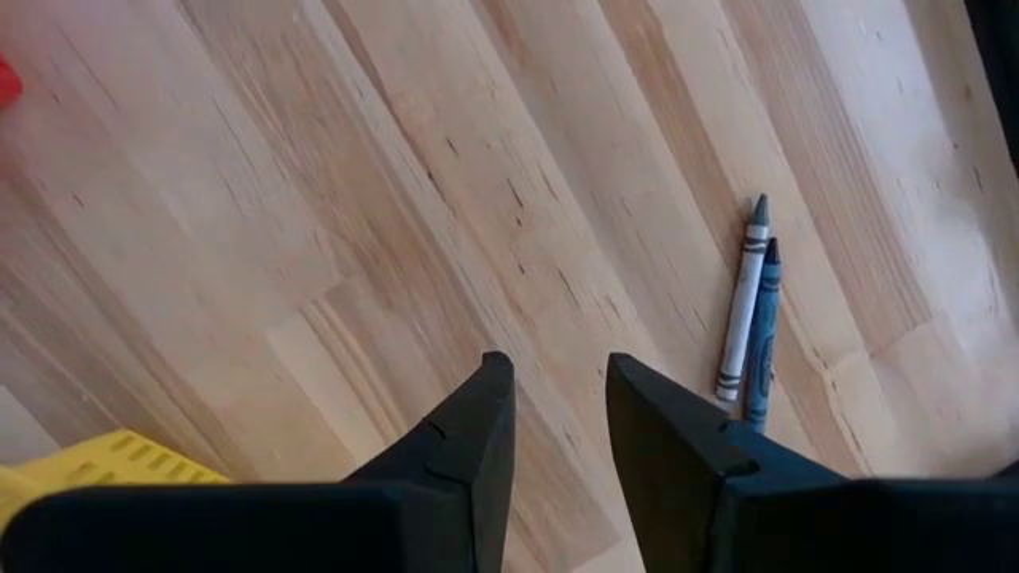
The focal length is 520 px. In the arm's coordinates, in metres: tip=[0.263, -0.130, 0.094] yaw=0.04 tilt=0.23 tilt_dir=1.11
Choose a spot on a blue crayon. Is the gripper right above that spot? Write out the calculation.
Blue crayon: pixel (766, 307)
Going straight down, the gripper lands at: (516, 293)
Offset right in the image ≈ 0.109 m
Offset up in the image ≈ -0.007 m
Image right, in the arm's axes = (cos(yaw), sin(yaw)) = (cos(0.04), sin(0.04)) = (0.999, 0.040)
Image up, in the arm's axes = (-sin(yaw), cos(yaw)) = (-0.040, 0.999)
Move = offset right × image right + offset up × image up = 0.109 × (0.999, 0.040) + (-0.007) × (-0.040, 0.999) = (0.109, -0.003) m
New position = tip + move = (0.263, -0.130) + (0.109, -0.003) = (0.372, -0.133) m
Distance to move = √(0.109² + (-0.003)²) = 0.109 m
Lined up (within 0.02 m)? 0.109 ≥ 0.02, so no
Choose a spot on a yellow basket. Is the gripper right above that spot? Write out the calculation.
Yellow basket: pixel (115, 460)
Going straight down, the gripper lands at: (516, 293)
Offset right in the image ≈ -0.142 m
Offset up in the image ≈ -0.051 m
Image right, in the arm's axes = (cos(yaw), sin(yaw)) = (cos(0.04), sin(0.04)) = (0.999, 0.040)
Image up, in the arm's axes = (-sin(yaw), cos(yaw)) = (-0.040, 0.999)
Move = offset right × image right + offset up × image up = -0.142 × (0.999, 0.040) + (-0.051) × (-0.040, 0.999) = (-0.140, -0.057) m
New position = tip + move = (0.263, -0.130) + (-0.140, -0.057) = (0.123, -0.187) m
Distance to move = √((-0.140)² + (-0.057)²) = 0.151 m
Lined up (within 0.02 m)? 0.151 ≥ 0.02, so no
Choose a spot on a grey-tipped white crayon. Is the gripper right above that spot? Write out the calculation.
Grey-tipped white crayon: pixel (755, 241)
Going straight down, the gripper lands at: (516, 293)
Offset right in the image ≈ 0.101 m
Offset up in the image ≈ 0.021 m
Image right, in the arm's axes = (cos(yaw), sin(yaw)) = (cos(0.04), sin(0.04)) = (0.999, 0.040)
Image up, in the arm's axes = (-sin(yaw), cos(yaw)) = (-0.040, 0.999)
Move = offset right × image right + offset up × image up = 0.101 × (0.999, 0.040) + 0.021 × (-0.040, 0.999) = (0.100, 0.025) m
New position = tip + move = (0.263, -0.130) + (0.100, 0.025) = (0.363, -0.105) m
Distance to move = √(0.100² + 0.025²) = 0.103 m
Lined up (within 0.02 m)? 0.103 ≥ 0.02, so no
